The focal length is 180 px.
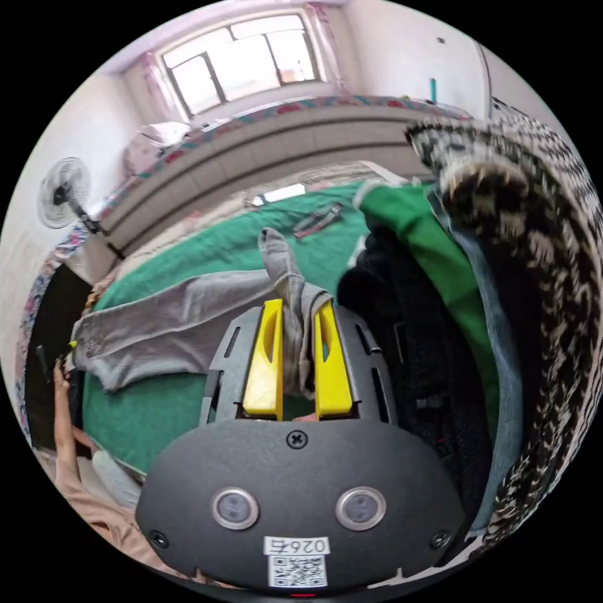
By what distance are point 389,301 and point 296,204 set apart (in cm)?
49.3

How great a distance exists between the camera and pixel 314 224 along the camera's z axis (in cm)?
47.4

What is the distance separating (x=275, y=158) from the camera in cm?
108.7

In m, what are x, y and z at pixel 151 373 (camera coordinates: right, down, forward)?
(-0.404, 0.179, 0.343)

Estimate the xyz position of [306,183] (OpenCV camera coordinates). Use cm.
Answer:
(0.8, -50.3, 62.7)

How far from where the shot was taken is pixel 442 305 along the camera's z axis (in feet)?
0.407

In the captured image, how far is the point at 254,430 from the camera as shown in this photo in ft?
0.150

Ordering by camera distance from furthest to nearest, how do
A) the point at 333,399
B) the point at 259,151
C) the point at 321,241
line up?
the point at 259,151
the point at 321,241
the point at 333,399

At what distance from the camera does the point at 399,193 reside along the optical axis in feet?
0.486

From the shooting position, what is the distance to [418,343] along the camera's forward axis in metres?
0.134

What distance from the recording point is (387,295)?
0.545 feet

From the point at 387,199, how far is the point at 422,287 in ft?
0.320

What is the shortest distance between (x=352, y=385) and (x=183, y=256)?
69.3 centimetres

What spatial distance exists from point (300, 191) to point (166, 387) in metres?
0.765

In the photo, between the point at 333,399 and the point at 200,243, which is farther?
the point at 200,243

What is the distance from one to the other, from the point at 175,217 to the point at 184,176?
40.7 cm

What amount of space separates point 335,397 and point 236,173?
1.606 meters

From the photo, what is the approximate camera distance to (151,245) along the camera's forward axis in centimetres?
74.0

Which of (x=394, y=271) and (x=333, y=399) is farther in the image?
(x=394, y=271)

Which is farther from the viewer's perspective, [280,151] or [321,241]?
[280,151]

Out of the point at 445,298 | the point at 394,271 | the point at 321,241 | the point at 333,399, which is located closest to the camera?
the point at 333,399

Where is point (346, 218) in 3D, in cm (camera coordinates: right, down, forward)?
(12.2, -25.2, 46.8)

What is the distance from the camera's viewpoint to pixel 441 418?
0.352 feet
